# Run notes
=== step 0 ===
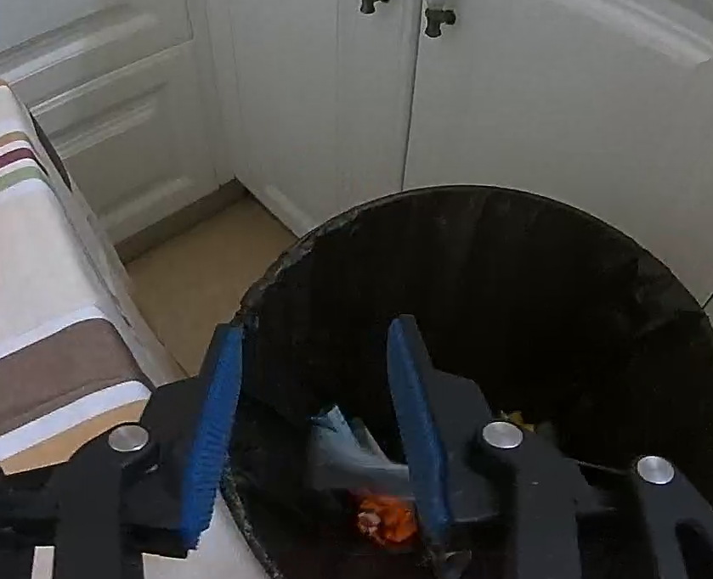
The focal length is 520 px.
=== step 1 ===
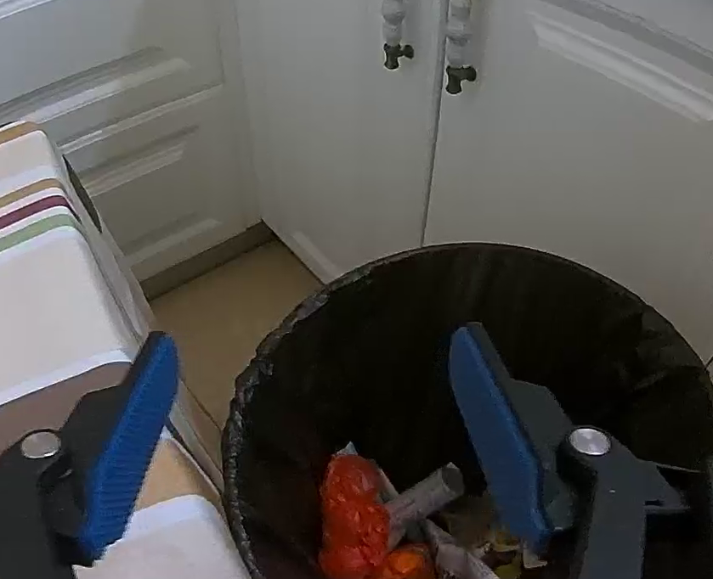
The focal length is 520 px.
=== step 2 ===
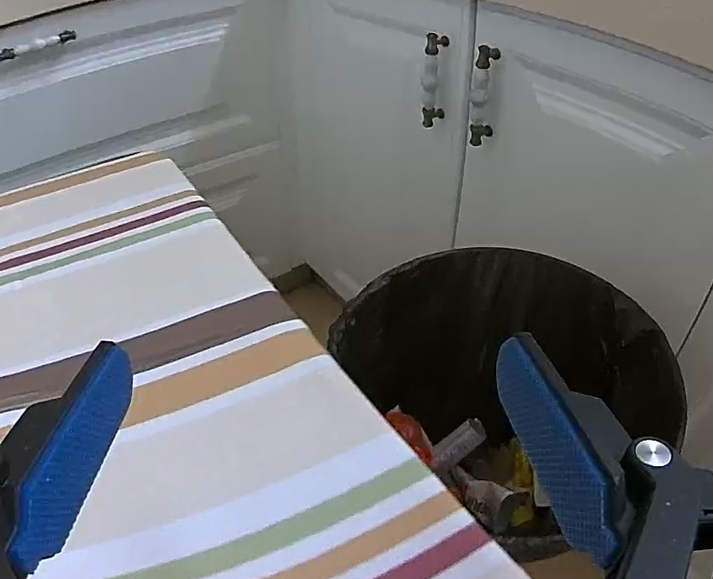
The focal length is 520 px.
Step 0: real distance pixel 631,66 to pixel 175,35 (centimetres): 63.6
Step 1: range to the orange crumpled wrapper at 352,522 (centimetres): 32.9
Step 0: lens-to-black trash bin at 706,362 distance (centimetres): 25.2
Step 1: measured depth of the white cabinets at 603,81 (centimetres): 33.1
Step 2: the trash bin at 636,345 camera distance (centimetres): 39.3
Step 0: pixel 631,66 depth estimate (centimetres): 30.8
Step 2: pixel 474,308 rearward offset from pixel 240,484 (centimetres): 25.5
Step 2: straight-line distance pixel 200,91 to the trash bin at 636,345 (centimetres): 72.8
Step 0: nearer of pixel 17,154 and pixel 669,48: pixel 17,154
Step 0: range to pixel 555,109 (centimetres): 38.1
